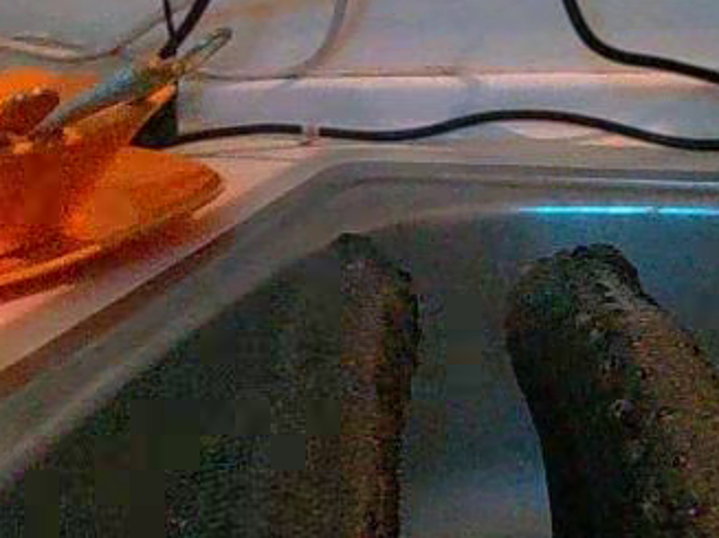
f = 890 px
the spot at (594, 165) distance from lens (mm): 430
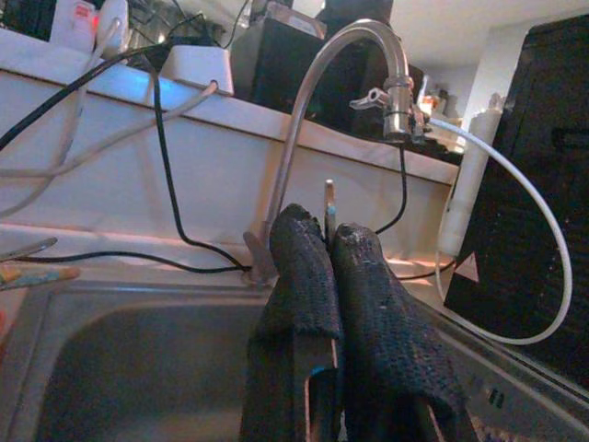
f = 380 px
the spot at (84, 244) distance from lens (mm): 438
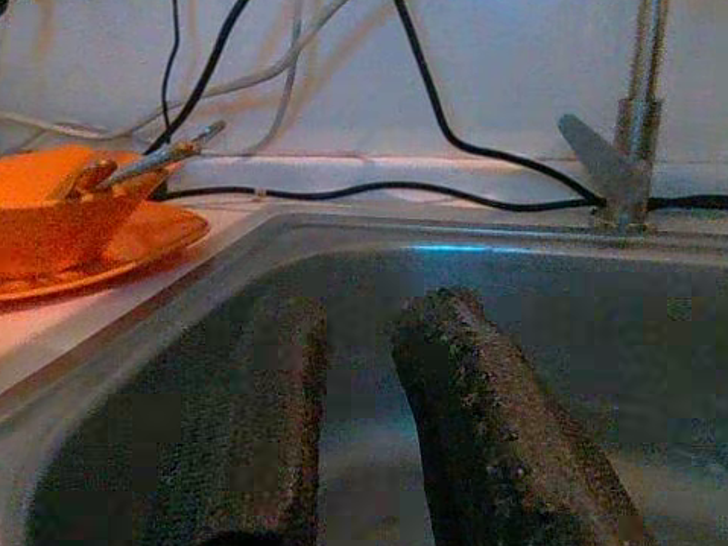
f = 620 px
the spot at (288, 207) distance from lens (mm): 505
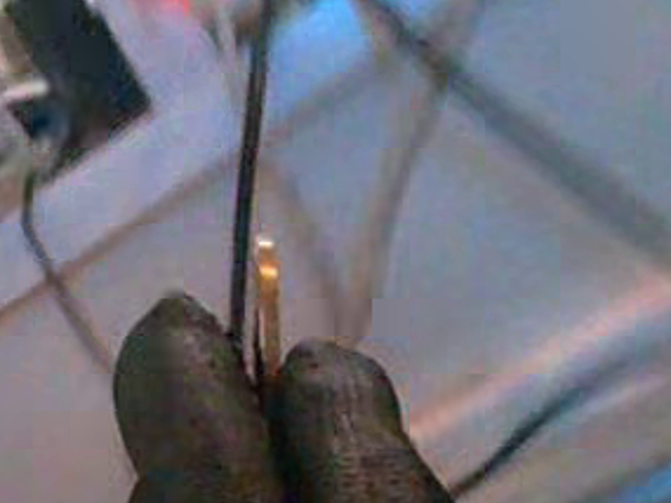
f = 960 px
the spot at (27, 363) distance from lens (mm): 449
